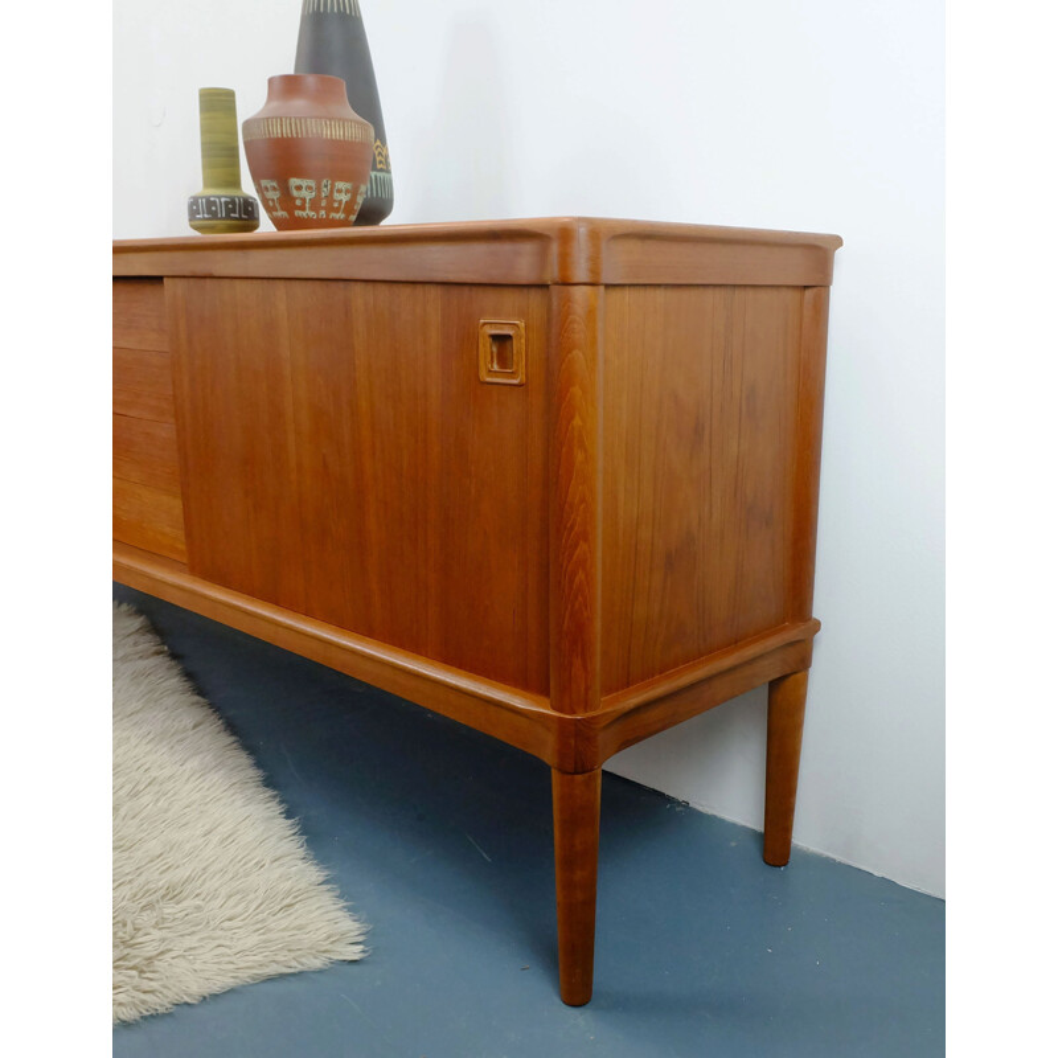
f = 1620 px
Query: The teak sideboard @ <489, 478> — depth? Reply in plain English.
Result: Measured from the camera, the teak sideboard @ <489, 478> is 1.74 metres away.
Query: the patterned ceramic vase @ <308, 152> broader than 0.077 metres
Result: Yes
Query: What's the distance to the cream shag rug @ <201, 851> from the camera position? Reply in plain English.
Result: The cream shag rug @ <201, 851> is at a depth of 2.06 metres.
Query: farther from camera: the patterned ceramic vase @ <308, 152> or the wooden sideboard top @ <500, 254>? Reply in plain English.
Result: Of the patterned ceramic vase @ <308, 152> and the wooden sideboard top @ <500, 254>, the more remote from the camera is the patterned ceramic vase.
